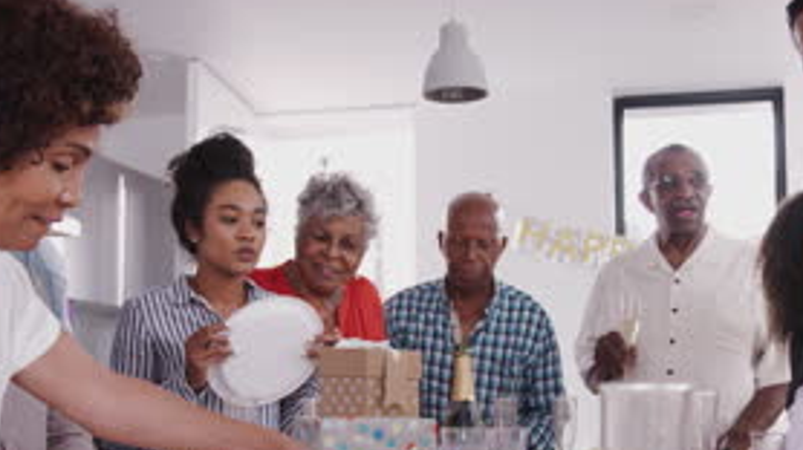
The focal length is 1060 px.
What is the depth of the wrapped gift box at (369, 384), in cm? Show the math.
Opposite edges: (315, 378), (420, 378)
Actual span ≈ 18.3 cm
Span in pixels = 420 − 315 = 105 px
Depth = focal length × actual span / span in pixels = 1060 × 18.3 / 105 = 184.7 cm
